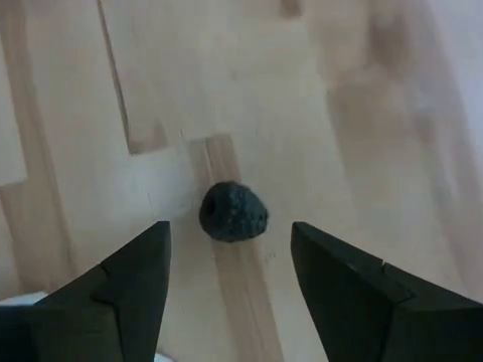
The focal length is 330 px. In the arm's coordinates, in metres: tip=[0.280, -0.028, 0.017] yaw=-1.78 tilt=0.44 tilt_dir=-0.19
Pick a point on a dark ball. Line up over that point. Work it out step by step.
Dark ball: pixel (233, 210)
Going straight down, the gripper lands at: (238, 232)
Gap right in the image ≈ -0.002 m
Gap up in the image ≈ 0.009 m
Image right, in the arm's axes = (cos(yaw), sin(yaw)) = (cos(-1.78), sin(-1.78)) = (-0.208, -0.978)
Image up, in the arm's axes = (-sin(yaw), cos(yaw)) = (0.978, -0.208)
Move = gap right × image right + gap up × image up = -0.002 × (-0.208, -0.978) + 0.009 × (0.978, -0.208) = (0.009, 0.000) m
Goal = tip + move = (0.280, -0.028) + (0.009, 0.000) = (0.289, -0.028) m
Length of the move = √(0.009² + 0.000²) = 0.009 m
Lined up to begin with (within 0.02 m)? 0.009 < 0.02, so yes
